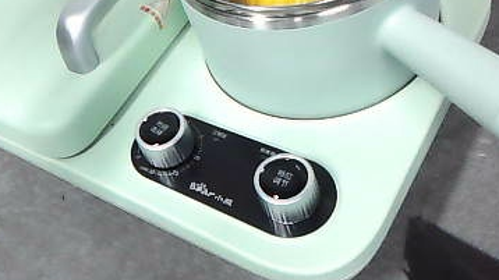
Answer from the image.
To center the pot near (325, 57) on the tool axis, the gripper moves 3.2 in to the right and 1.3 in down.
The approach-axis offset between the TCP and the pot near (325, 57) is 8.5 in.
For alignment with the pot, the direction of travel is right.
